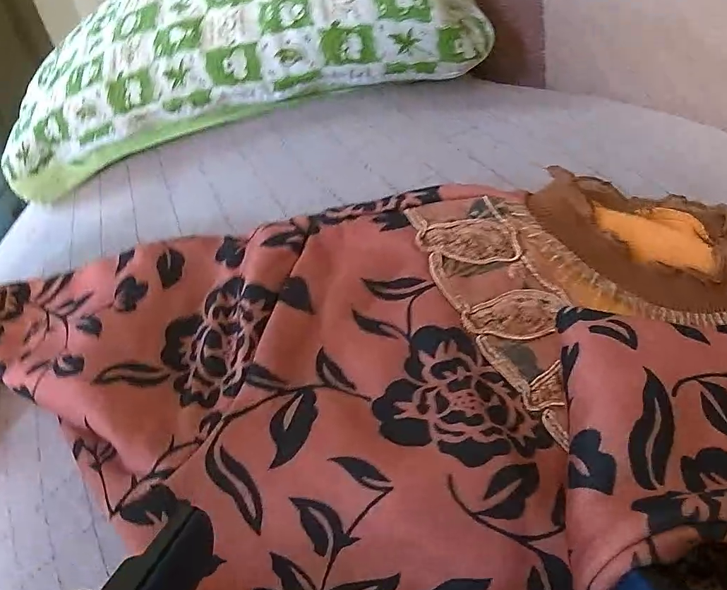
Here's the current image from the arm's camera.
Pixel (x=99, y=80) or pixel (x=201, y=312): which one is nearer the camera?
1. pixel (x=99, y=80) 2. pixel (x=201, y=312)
2.
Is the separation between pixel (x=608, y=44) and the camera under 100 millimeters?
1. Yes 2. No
2.
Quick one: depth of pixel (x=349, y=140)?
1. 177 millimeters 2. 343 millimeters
2.
